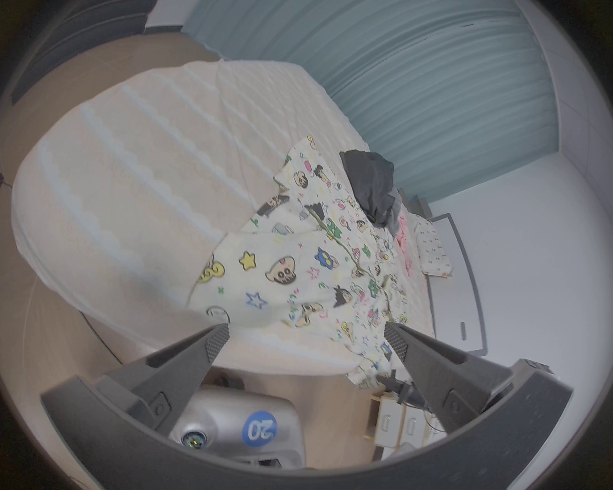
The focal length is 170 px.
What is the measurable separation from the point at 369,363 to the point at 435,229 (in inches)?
72.53

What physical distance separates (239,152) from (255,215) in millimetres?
117

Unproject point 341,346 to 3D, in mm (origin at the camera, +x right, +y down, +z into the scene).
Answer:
(67, 187, 274)

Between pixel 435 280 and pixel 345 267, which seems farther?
pixel 435 280

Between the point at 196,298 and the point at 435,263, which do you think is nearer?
the point at 196,298

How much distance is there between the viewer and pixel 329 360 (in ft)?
0.829

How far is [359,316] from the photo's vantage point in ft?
1.090

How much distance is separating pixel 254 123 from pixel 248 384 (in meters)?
0.806

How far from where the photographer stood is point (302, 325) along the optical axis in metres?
0.223

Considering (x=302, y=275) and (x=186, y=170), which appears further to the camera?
(x=302, y=275)

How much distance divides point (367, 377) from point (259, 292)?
0.359 meters

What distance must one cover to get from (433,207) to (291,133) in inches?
87.06

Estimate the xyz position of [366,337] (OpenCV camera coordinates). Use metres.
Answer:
(0.138, 0.209, 0.334)

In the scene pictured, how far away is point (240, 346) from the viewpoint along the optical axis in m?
0.165

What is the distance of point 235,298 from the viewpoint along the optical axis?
17.1cm

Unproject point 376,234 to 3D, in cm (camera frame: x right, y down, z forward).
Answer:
(24.5, -3.9, 54.7)

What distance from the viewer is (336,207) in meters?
0.395

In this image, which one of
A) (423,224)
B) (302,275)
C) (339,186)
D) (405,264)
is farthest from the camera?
(423,224)

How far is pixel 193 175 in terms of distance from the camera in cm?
17.4

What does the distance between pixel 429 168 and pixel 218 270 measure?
2.169m

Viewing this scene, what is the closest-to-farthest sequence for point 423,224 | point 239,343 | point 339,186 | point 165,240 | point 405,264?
point 165,240, point 239,343, point 339,186, point 405,264, point 423,224

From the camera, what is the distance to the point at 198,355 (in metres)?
0.060

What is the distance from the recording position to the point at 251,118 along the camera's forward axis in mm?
284
